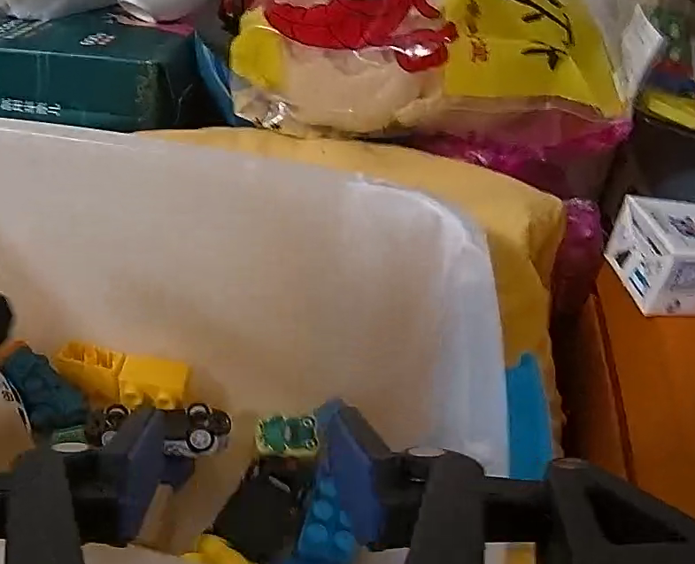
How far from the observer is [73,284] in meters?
0.291

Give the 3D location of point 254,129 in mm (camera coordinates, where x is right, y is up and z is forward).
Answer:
(-61, 102, 433)

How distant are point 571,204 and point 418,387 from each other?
0.199 meters

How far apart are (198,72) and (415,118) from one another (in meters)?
0.205

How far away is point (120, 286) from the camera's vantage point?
0.288 meters

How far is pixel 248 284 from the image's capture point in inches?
10.99

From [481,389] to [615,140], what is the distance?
0.837 feet

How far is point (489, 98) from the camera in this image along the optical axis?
373 mm

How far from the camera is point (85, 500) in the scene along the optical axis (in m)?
0.087

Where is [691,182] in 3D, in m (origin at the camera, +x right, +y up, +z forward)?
(0.237, 0.065, 0.404)

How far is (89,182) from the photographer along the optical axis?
0.261m

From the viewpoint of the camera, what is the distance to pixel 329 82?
15.17 inches

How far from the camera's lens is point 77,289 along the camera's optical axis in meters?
0.293

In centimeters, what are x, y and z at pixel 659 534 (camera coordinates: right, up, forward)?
(4.1, -3.2, 7.4)

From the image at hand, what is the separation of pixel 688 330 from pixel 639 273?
0.037 metres

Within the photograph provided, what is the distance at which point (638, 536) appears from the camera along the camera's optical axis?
0.250ft

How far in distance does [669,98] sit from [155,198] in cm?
30.1

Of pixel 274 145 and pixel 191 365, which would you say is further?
pixel 274 145

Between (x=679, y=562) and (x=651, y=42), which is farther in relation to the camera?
(x=651, y=42)

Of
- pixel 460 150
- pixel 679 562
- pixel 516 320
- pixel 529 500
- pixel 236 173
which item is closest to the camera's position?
pixel 679 562

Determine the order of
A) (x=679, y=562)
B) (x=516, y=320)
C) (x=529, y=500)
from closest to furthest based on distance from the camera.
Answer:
1. (x=679, y=562)
2. (x=529, y=500)
3. (x=516, y=320)

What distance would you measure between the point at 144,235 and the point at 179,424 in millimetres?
84
